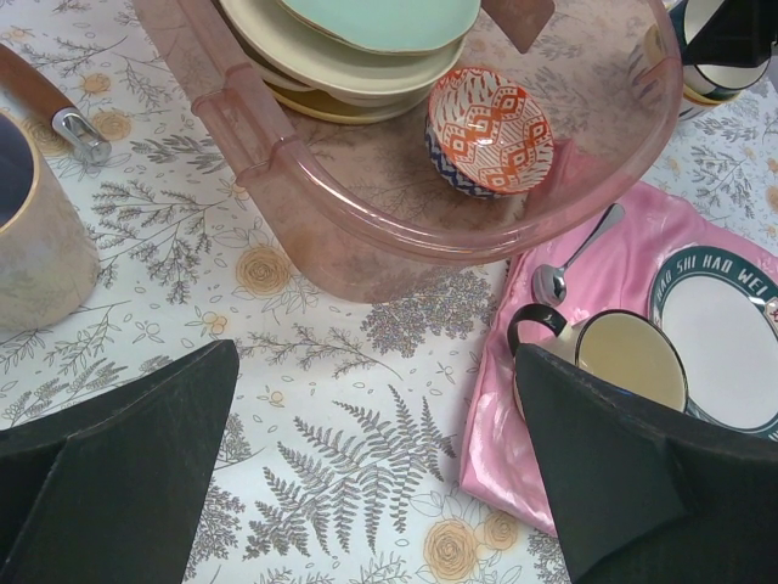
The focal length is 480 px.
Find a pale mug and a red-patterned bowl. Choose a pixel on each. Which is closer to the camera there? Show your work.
Pale mug: at (614, 346), depth ≈ 32.1 cm
Red-patterned bowl: at (492, 130), depth ≈ 43.4 cm
Comparison: 32.1 < 43.4
Answer: pale mug
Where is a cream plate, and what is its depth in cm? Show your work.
Position in the image: (320, 61)
Edges: (244, 36), (439, 76)
Span in pixels = √((439 − 244)² + (76 − 36)²) = 199 px
Physical span ≈ 15.1 cm
Distance = focal length × physical span ÷ span in pixels = 480 × 15.1 ÷ 199 = 36.4 cm
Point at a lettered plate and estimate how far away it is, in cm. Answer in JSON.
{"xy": [711, 301], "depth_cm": 46.3}
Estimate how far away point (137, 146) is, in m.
0.356
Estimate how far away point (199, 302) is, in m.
0.332
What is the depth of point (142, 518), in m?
0.092
